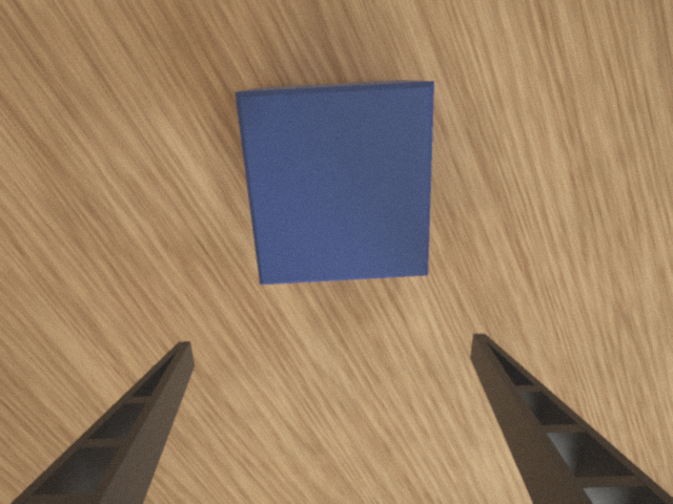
* **point (14, 126) → the block at (339, 179) length:** 10.5 centimeters.
* **the block at (339, 179) observed depth:** 9.2 centimeters.
* **range to point (25, 222):** 14.0 centimeters.
* **point (600, 316) to point (14, 126) depth separation:** 2.9 centimeters.
* **excess range of point (433, 422) relative to point (546, 252):** 2.7 centimeters.
* **point (117, 253) range from camera:** 14.5 centimeters.
